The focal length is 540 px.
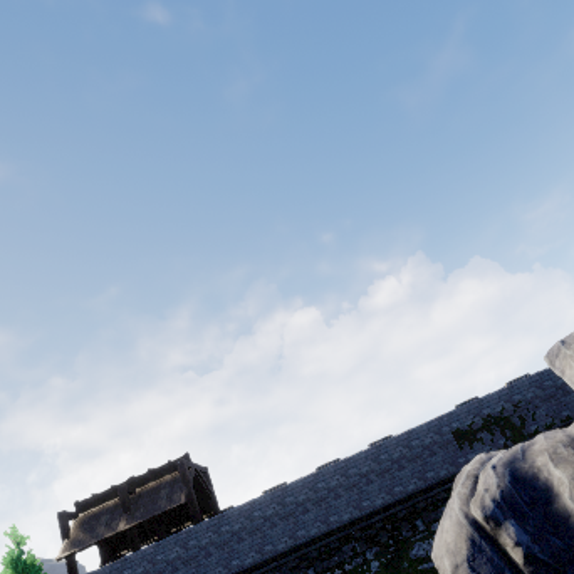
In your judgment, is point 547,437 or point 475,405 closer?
point 547,437

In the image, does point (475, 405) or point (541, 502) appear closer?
point (541, 502)

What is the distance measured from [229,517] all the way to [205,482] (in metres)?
4.45

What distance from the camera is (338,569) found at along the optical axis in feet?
70.0

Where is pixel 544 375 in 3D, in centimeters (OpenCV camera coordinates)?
(1151, 394, 2227)

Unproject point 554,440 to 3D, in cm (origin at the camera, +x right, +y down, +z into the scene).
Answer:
(255, 146, 468)

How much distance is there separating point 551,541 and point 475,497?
758mm

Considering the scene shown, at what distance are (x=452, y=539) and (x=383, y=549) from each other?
19363mm

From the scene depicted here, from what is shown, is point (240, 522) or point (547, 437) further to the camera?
point (240, 522)

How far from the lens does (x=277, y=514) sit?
2255cm

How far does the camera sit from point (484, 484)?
442 cm

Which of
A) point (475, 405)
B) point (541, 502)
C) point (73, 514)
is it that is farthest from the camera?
point (73, 514)

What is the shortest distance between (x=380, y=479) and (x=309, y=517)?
11.2 ft

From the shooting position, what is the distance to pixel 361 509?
21.7 metres

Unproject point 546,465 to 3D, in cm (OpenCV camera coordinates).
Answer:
(226, 156, 427)

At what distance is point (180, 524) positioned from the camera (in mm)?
27598

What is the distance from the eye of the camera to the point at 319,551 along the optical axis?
21859mm

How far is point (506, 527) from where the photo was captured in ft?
12.9

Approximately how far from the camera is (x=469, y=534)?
4146 millimetres

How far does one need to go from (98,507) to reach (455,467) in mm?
17408

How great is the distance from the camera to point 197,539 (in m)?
22.9

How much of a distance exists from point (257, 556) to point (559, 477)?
20.7 meters

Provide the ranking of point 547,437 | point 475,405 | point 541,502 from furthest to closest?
point 475,405 > point 547,437 > point 541,502
